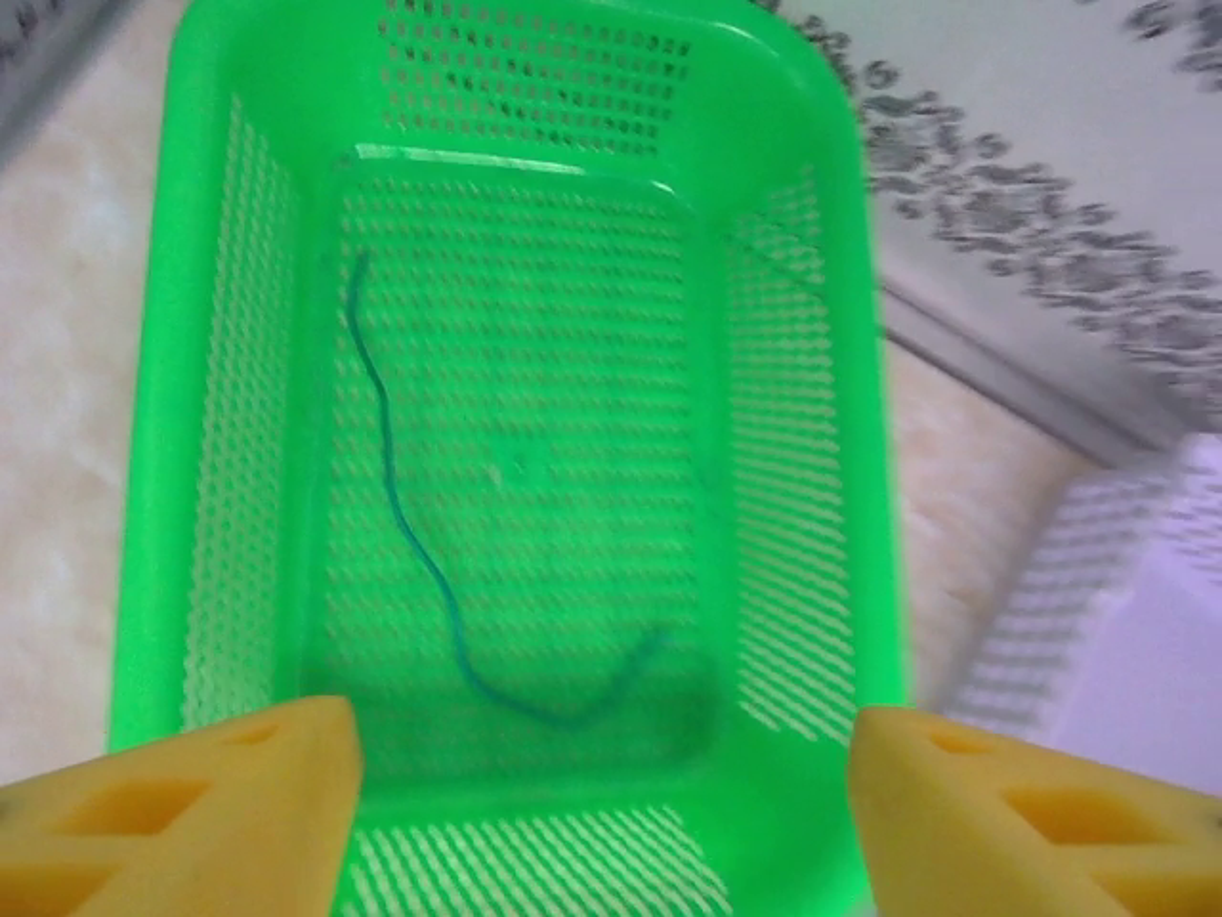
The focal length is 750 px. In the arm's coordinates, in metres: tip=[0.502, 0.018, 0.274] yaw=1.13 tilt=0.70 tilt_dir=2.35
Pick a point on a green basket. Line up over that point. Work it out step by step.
Green basket: pixel (793, 480)
Going straight down, the gripper lands at: (443, 648)
Offset right in the image ≈ 0.140 m
Offset up in the image ≈ 0.072 m
Image right, in the arm's axes = (cos(yaw), sin(yaw)) = (cos(1.13), sin(1.13)) = (0.427, 0.904)
Image up, in the arm's axes = (-sin(yaw), cos(yaw)) = (-0.904, 0.427)
Move = offset right * image right + offset up * image up = 0.140 * (0.427, 0.904) + 0.072 * (-0.904, 0.427) = (-0.005, 0.157) m
Target = tip + move = (0.502, 0.018) + (-0.005, 0.157) = (0.497, 0.175) m
Distance to move = sqrt((-0.005)^2 + 0.157^2) = 0.157 m
Lined up before moving (within 0.02 m)? 0.157 >= 0.02, so no
